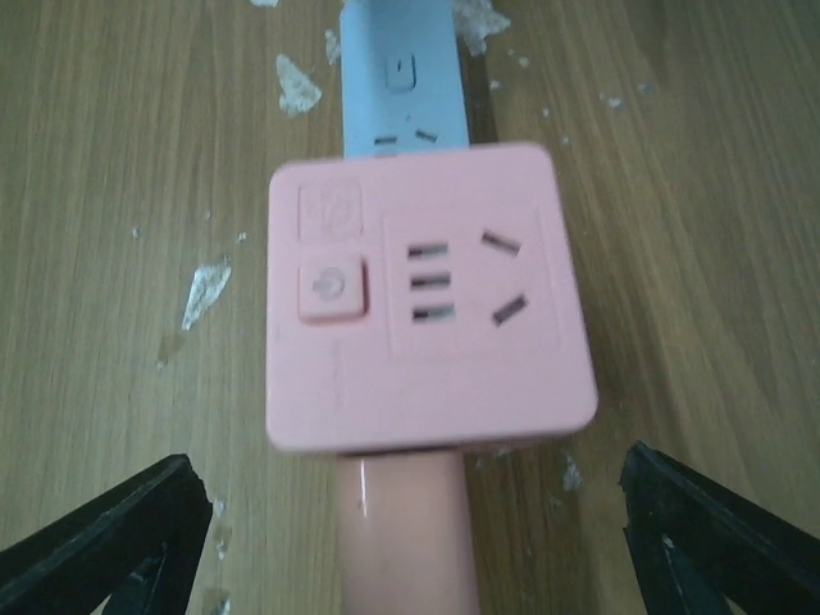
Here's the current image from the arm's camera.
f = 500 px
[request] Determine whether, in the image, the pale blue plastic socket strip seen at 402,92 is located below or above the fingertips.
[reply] above
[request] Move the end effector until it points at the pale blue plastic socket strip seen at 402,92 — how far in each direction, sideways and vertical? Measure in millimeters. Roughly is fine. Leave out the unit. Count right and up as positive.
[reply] -4, +62
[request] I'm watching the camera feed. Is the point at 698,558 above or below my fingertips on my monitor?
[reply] below
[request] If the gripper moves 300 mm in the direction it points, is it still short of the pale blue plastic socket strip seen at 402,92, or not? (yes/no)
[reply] no
